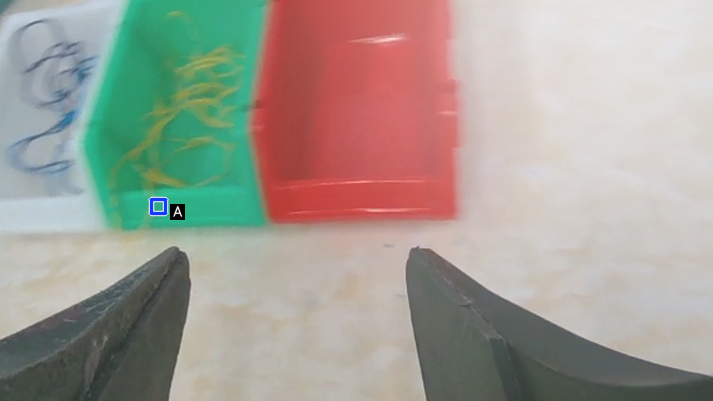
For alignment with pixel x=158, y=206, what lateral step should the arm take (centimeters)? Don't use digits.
Ten centimetres to the left.

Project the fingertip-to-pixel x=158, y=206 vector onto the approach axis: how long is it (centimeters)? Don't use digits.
Fourteen centimetres.

